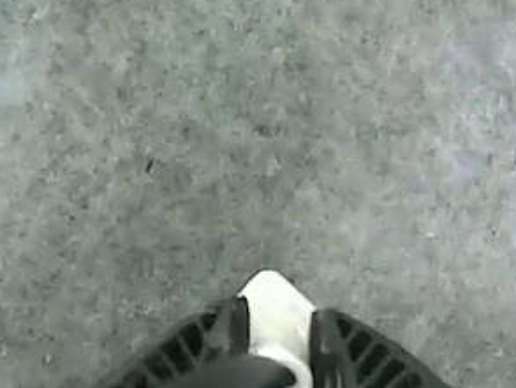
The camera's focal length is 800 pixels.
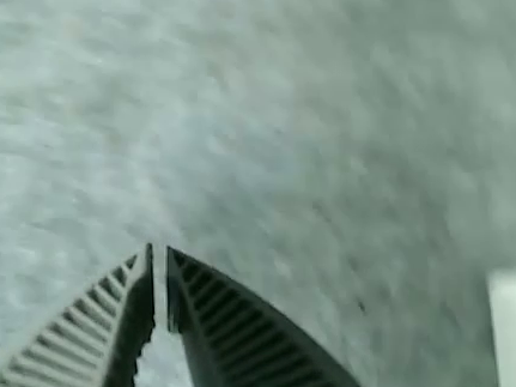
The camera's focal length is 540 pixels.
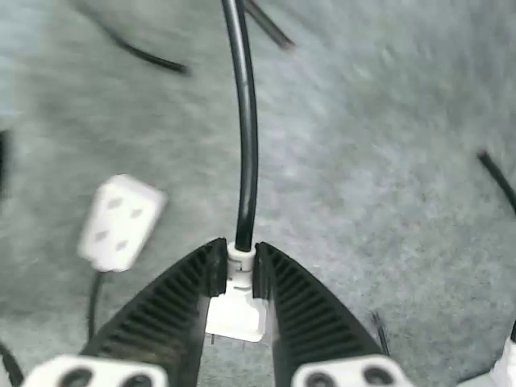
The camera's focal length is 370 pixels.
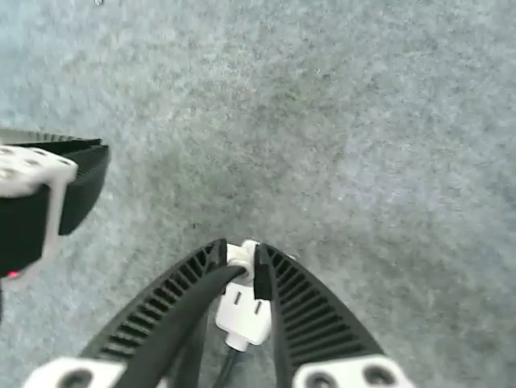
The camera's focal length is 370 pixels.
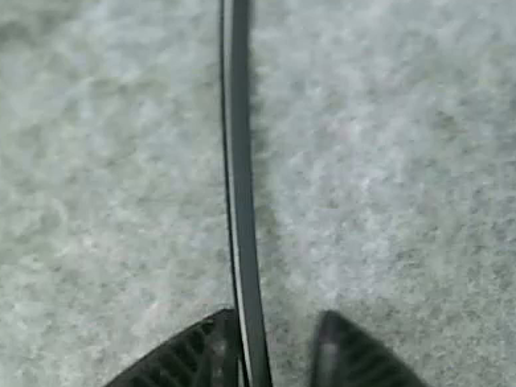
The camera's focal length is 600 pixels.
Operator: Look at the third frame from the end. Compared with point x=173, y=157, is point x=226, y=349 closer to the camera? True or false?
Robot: False.
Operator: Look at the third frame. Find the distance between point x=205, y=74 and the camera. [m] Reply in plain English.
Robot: 0.197 meters from the camera.
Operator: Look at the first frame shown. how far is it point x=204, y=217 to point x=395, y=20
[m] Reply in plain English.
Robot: I'd say 0.068 meters.
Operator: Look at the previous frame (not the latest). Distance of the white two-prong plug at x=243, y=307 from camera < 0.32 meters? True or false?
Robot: True.
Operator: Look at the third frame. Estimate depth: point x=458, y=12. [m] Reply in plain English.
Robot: Depth: 0.183 meters.
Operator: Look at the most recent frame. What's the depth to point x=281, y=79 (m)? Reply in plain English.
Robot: Roughly 0.135 meters.
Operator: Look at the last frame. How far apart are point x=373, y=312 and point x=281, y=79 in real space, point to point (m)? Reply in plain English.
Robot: The distance is about 0.061 meters.
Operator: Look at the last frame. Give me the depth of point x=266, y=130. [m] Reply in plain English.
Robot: Roughly 0.136 meters from the viewpoint.
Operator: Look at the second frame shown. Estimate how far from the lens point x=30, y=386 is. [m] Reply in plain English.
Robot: 0.081 meters from the camera.
